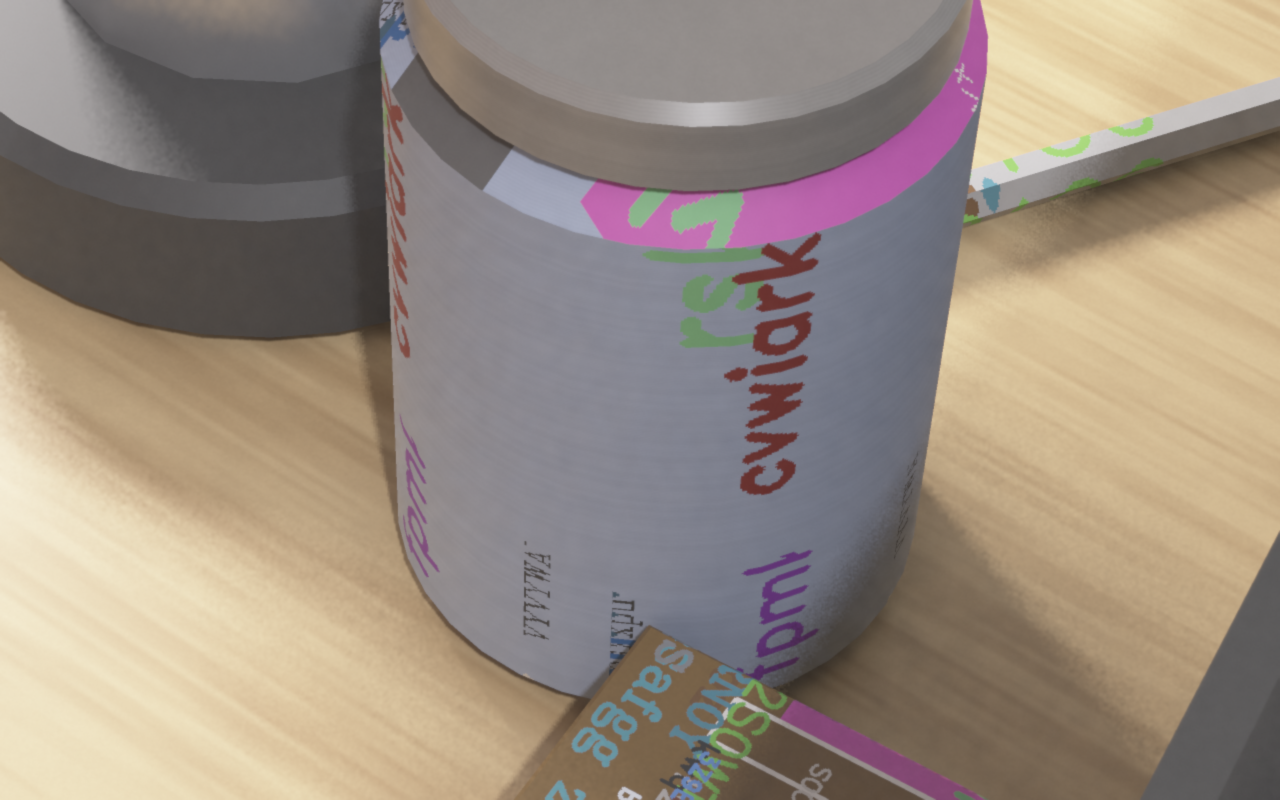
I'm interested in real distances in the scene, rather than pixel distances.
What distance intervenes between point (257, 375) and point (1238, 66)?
18.5cm

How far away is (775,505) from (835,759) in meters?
0.036

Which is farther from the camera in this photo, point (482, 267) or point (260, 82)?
point (260, 82)

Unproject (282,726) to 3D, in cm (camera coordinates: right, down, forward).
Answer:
(-5.3, 4.8, 47.6)

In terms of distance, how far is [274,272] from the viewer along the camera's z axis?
0.508m

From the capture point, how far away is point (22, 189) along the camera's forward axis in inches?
20.06

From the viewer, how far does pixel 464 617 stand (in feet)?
1.563

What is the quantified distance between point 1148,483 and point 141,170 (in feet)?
0.542

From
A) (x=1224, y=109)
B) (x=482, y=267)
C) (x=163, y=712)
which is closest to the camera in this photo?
(x=482, y=267)

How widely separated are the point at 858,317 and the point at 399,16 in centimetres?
7.1

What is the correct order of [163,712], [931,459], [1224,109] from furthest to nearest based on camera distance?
[1224,109], [931,459], [163,712]

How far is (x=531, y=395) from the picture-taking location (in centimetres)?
42.7

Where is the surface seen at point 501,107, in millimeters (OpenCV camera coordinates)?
(-17, -36, 396)

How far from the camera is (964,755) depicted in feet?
1.563

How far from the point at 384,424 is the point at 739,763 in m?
0.103

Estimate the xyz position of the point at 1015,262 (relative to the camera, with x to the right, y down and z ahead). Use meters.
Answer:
(0.063, -0.023, 0.541)

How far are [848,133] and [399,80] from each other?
0.197ft

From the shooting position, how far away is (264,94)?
512 mm

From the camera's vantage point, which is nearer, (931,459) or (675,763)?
(675,763)

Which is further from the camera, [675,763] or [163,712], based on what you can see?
[163,712]

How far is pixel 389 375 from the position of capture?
521 mm

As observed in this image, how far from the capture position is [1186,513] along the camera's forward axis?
1.665ft

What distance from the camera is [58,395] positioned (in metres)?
0.516
